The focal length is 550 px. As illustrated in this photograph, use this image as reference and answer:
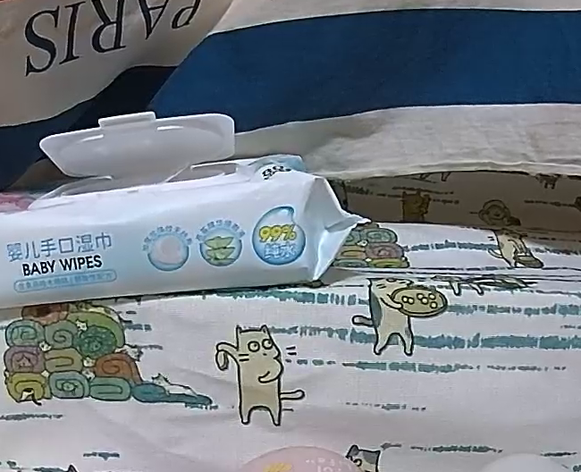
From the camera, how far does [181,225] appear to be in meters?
0.242

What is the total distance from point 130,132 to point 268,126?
92 millimetres

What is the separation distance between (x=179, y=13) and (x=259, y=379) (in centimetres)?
22.5

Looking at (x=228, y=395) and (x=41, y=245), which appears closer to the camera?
(x=41, y=245)

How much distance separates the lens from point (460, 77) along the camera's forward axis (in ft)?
1.066

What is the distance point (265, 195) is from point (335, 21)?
12.8cm

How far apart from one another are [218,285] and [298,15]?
164 mm

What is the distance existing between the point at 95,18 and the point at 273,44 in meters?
0.104

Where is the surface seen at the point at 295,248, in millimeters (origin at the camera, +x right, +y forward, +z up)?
(2, 252, -6)

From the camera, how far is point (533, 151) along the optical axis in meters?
0.312

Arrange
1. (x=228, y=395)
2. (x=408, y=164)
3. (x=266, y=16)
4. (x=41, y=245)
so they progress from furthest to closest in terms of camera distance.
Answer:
1. (x=408, y=164)
2. (x=266, y=16)
3. (x=228, y=395)
4. (x=41, y=245)

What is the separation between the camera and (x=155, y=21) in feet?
1.009

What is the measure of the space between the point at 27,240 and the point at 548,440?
0.948ft

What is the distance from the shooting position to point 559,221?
41.8cm

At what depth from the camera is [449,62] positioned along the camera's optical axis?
0.324m

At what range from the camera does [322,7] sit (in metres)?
0.303

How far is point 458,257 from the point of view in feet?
1.126

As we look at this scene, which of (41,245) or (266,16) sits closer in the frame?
(41,245)

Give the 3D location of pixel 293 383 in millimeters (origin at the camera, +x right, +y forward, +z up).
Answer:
(1, 259, -71)

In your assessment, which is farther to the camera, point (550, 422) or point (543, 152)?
point (543, 152)

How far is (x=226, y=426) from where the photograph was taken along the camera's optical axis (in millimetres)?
262

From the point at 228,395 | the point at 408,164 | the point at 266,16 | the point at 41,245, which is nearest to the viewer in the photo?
the point at 41,245

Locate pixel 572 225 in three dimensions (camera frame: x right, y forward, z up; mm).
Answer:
(232, 417, 16)
